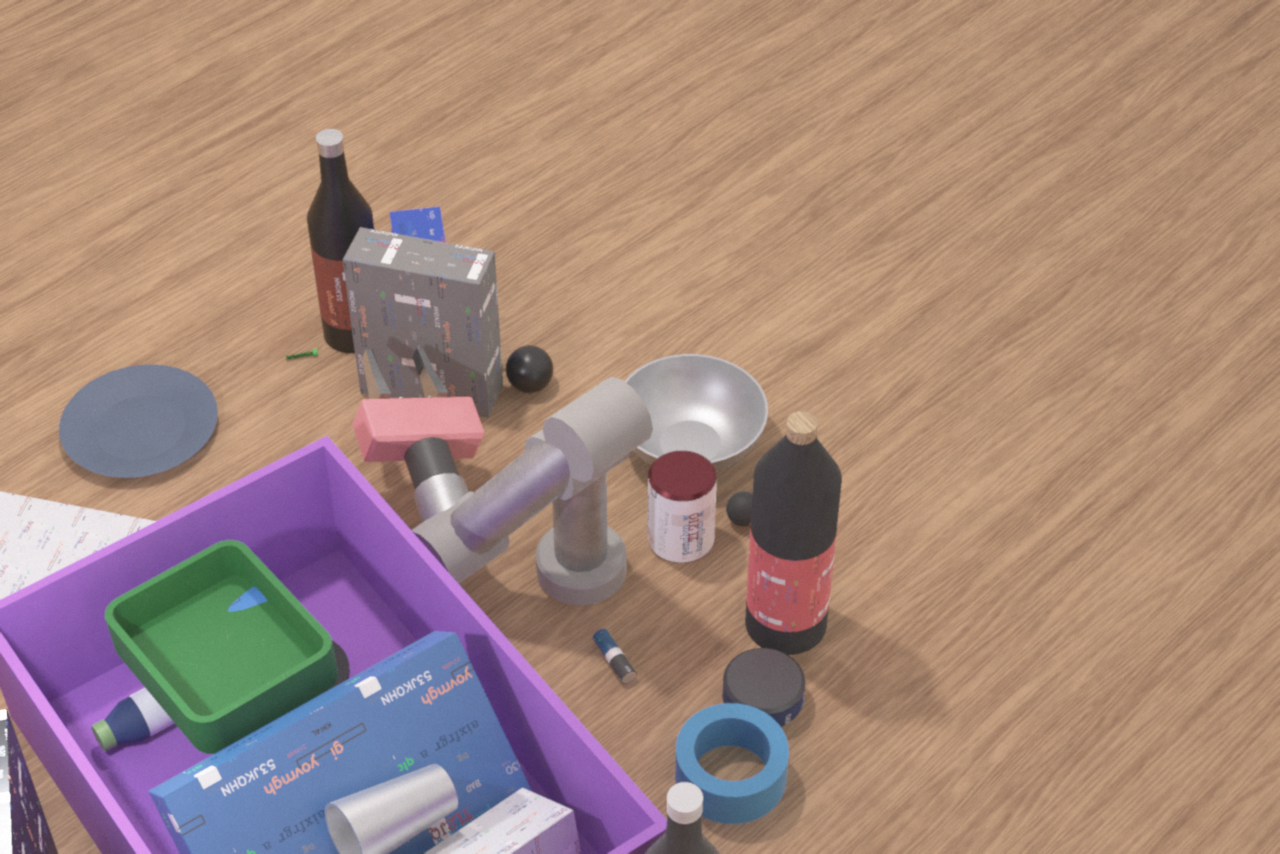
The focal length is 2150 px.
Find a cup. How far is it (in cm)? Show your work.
Location: (390, 811)
Edges: (331, 838), (455, 791)
Size in pixels = sqrt((455 - 331)**2 + (838 - 791)**2) = 133 px
Real size ~ 12.4 cm
Depth = focal length * real size / size in pixels = 2150 * 12.4 / 133 = 200.5 cm
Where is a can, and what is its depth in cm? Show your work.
Location: (681, 506)
Edges: (682, 450), (682, 562)
Size in pixels = 562 - 450 = 112 px
Real size ~ 12.6 cm
Depth = focal length * real size / size in pixels = 2150 * 12.6 / 112 = 241.9 cm
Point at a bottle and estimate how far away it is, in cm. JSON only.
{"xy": [335, 237], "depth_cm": 245.8}
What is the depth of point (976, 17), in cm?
306.7
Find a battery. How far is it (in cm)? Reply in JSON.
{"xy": [614, 656], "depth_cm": 225.6}
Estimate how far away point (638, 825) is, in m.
1.974
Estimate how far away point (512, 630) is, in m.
2.302
